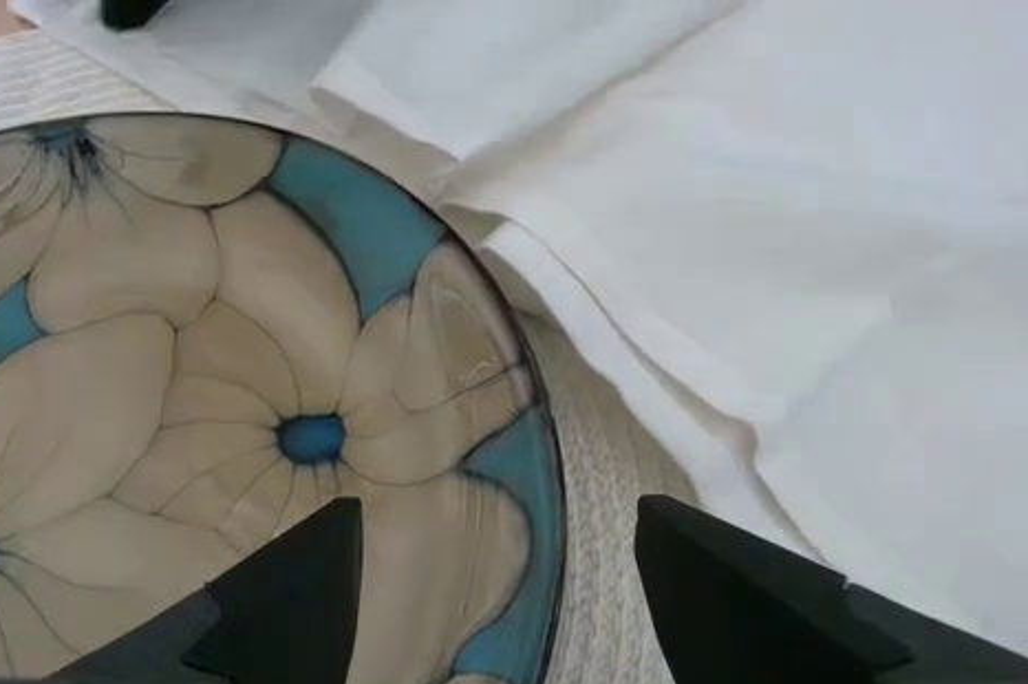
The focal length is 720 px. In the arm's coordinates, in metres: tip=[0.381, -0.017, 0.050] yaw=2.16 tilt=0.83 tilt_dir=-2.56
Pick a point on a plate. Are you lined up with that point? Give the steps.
Plate: pixel (486, 552)
Spot straight below the gripper: (488, 576)
Offset right in the picture ≈ 0.000 m
Offset up in the picture ≈ 0.005 m
Picture right, in the arm's axes = (cos(yaw), sin(yaw)) = (cos(2.16), sin(2.16)) = (-0.556, 0.831)
Picture up, in the arm's axes = (-sin(yaw), cos(yaw)) = (-0.831, -0.556)
Move = offset right · picture right + offset up · picture up = 0.000 · (-0.556, 0.831) + 0.005 · (-0.831, -0.556) = (-0.004, -0.003) m
New position = tip + move = (0.381, -0.017) + (-0.004, -0.003) = (0.377, -0.020) m
Length of the move = √((-0.004)² + (-0.003)²) = 0.005 m
Lined up (within 0.02 m)? 0.005 < 0.02, so yes
